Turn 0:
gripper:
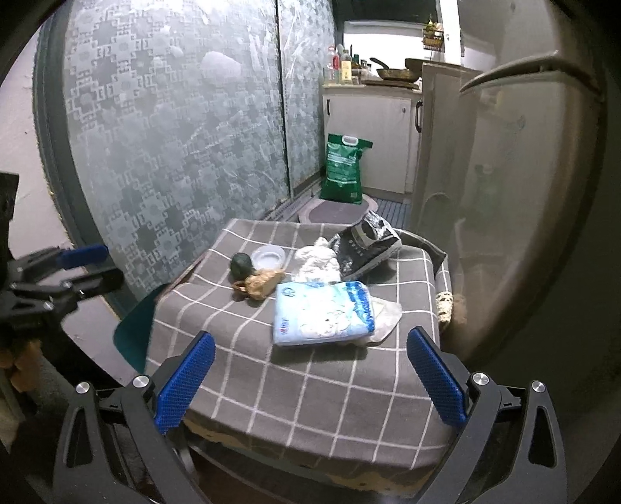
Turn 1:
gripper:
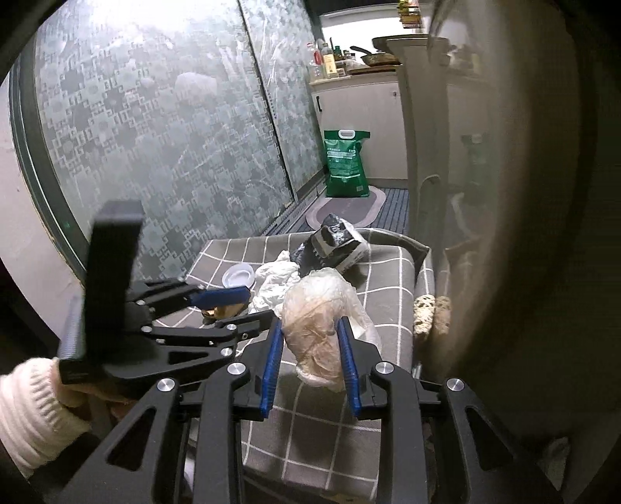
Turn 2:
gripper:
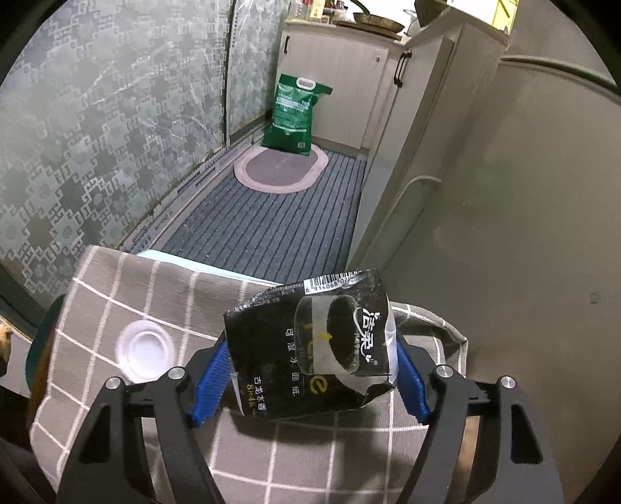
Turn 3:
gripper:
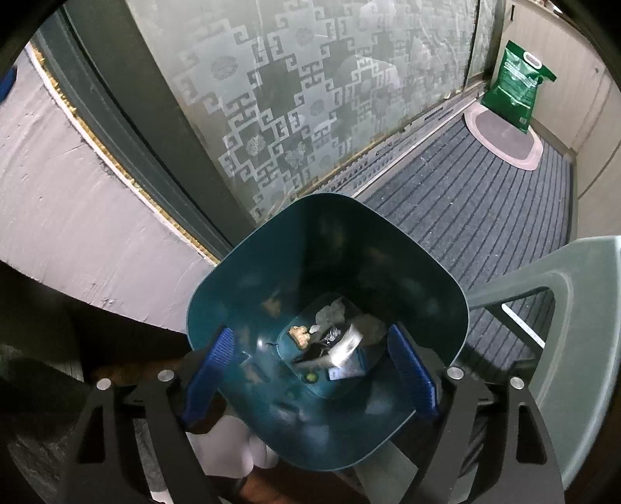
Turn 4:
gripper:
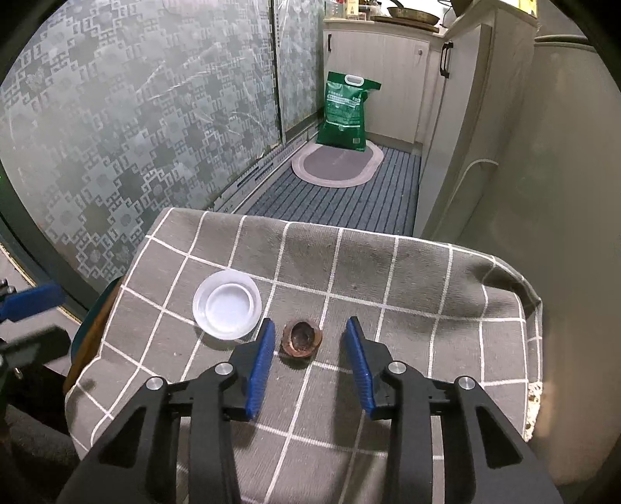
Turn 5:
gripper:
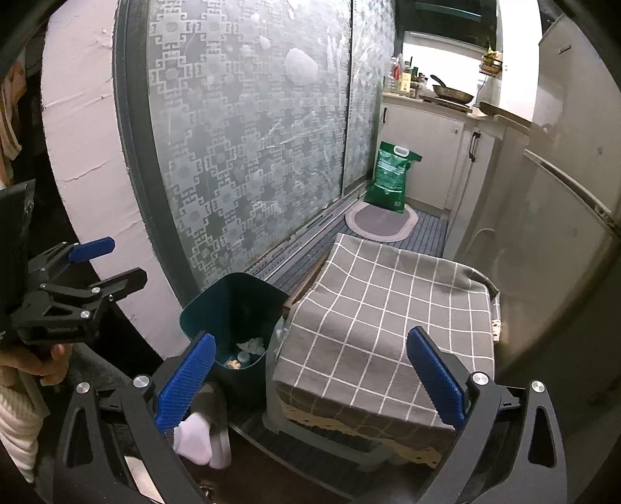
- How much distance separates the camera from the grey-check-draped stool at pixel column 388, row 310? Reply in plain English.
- It's roughly 0.300 metres from the lens.
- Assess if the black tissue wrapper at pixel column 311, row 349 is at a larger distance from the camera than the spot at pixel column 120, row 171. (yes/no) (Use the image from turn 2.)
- No.
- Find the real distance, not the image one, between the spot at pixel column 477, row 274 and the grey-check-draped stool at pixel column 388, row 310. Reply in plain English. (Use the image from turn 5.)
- That's roughly 0.170 metres.
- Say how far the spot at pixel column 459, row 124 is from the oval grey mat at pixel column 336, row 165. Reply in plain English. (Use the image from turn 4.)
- They're about 0.782 metres apart.
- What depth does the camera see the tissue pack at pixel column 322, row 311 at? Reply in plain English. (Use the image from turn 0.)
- 0.176 metres.
